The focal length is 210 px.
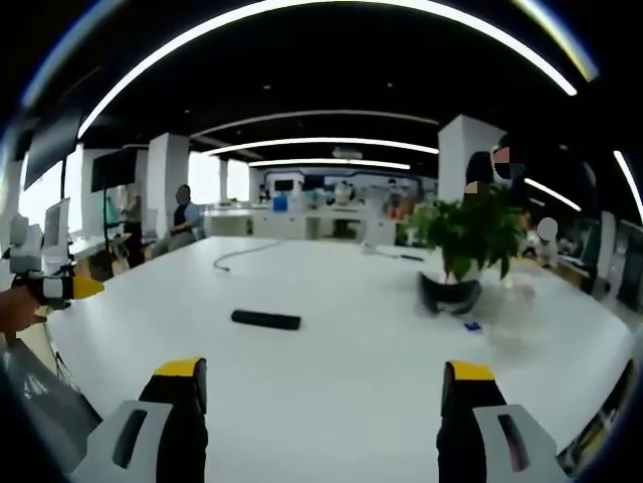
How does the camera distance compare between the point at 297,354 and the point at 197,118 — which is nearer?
the point at 297,354

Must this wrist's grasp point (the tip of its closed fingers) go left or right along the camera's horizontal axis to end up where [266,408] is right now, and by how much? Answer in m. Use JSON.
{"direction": "left", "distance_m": 0.084}

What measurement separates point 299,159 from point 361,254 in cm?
454.3

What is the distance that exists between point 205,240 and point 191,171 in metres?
3.683

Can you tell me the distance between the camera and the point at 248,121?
3057mm

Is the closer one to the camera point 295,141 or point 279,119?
point 279,119

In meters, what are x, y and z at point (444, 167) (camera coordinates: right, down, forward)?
(1.904, -1.448, 2.713)

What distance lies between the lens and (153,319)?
0.363 m

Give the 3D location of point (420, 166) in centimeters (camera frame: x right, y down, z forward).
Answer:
(227.9, -218.6, 426.3)

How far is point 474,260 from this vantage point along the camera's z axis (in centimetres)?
42.9

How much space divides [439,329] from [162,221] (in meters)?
4.035

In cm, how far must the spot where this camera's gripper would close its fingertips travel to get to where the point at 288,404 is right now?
17.9

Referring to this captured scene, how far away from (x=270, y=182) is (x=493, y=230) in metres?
5.161

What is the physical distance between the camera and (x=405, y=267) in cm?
78.8

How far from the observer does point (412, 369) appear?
29.1 cm

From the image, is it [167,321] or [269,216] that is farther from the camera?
[269,216]

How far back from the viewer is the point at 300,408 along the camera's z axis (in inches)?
8.94

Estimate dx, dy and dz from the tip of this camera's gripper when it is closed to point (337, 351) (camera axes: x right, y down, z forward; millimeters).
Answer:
(13, 102, 215)

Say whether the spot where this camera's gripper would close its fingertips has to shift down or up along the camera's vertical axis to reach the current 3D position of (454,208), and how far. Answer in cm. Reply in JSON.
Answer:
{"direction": "up", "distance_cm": 18.9}

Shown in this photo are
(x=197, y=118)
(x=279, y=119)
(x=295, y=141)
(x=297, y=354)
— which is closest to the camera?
(x=297, y=354)

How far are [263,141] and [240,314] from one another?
477.0 centimetres

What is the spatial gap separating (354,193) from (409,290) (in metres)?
3.855

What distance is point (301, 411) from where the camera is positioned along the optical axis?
22.2 cm

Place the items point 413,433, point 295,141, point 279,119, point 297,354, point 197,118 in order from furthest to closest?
1. point 295,141
2. point 279,119
3. point 197,118
4. point 297,354
5. point 413,433

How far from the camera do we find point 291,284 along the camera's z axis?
61.1 centimetres

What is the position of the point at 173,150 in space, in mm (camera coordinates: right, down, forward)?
(-2734, -2001, 2786)

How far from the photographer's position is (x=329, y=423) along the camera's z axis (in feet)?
0.674
